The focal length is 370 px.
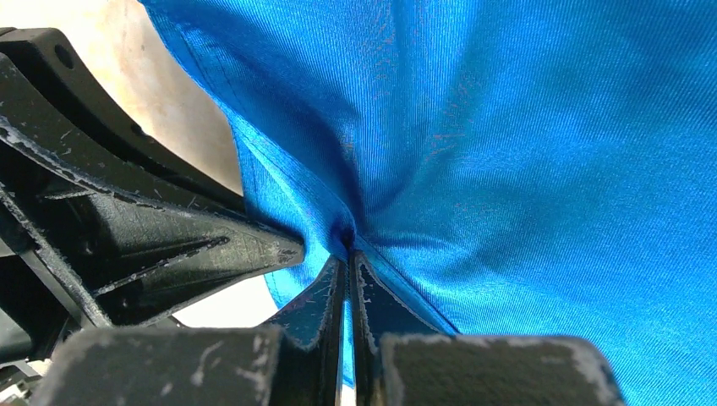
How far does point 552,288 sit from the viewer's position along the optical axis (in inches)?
5.03

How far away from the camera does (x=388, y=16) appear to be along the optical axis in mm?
112

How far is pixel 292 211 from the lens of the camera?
0.509 feet

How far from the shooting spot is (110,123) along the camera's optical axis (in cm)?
13.1

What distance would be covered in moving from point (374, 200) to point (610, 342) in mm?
98

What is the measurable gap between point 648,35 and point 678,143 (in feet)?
0.10

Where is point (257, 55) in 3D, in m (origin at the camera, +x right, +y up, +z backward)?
(-0.036, 0.054, -0.130)

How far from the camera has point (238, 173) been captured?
175mm

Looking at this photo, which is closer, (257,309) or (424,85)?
(424,85)

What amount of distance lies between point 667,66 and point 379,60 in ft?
0.25

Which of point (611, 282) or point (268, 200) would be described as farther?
point (268, 200)

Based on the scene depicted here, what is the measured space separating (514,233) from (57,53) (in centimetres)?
16.5

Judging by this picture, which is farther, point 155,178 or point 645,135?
point 155,178

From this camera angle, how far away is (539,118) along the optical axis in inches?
4.21

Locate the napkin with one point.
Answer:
[524, 135]

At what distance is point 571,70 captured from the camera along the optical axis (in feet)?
0.32

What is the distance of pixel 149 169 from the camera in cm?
14.0

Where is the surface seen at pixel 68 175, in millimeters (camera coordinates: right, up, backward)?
(-81, 8, -101)
